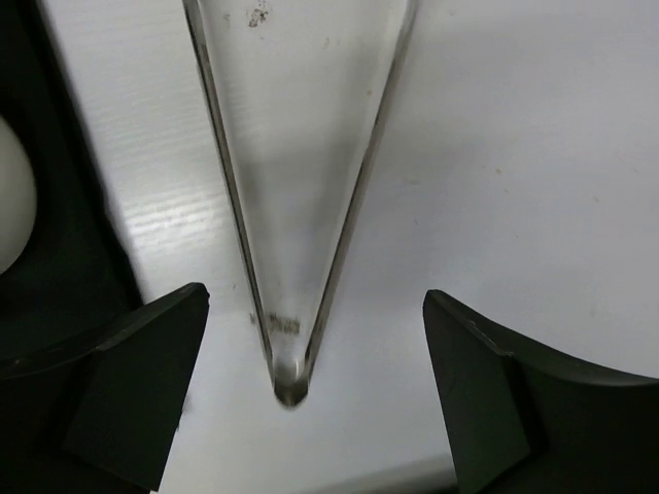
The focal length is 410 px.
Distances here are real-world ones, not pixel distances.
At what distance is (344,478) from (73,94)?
27.9cm

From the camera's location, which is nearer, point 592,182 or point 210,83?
point 210,83

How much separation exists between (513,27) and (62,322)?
0.952 ft

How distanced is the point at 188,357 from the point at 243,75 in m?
0.15

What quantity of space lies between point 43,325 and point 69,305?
0.74 inches

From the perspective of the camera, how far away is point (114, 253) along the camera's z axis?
21.6 cm

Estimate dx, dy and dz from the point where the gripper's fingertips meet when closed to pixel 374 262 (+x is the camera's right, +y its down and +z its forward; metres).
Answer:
(0.032, -0.010, 0.089)

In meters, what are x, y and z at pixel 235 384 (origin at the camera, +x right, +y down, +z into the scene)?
(-0.058, 0.082, 0.247)

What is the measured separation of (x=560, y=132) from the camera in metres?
0.23

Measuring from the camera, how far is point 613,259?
9.89 inches

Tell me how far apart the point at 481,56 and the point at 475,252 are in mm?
110

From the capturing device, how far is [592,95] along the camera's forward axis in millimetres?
227

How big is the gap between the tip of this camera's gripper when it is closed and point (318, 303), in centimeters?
9.2

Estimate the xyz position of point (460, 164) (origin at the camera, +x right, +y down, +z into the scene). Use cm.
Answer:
(7.5, -4.9, 22.9)

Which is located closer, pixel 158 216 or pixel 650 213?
pixel 158 216

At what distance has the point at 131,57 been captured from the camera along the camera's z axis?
0.20 metres

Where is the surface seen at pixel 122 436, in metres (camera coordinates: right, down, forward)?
(-0.048, 0.043, 0.092)

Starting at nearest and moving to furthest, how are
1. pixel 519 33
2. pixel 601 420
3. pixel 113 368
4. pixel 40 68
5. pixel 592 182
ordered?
pixel 601 420 → pixel 113 368 → pixel 40 68 → pixel 519 33 → pixel 592 182

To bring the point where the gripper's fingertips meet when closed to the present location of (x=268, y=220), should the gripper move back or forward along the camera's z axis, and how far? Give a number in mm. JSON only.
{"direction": "forward", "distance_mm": 78}

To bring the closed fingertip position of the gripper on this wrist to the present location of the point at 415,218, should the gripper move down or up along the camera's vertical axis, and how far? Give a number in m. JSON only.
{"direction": "up", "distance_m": 0.035}

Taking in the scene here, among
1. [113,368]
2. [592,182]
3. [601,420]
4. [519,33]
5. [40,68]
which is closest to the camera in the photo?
[601,420]

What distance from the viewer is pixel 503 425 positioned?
8.2cm

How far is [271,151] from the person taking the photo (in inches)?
8.62

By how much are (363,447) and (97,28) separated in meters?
0.28

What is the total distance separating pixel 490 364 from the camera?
0.289 feet

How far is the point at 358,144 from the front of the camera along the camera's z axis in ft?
0.73
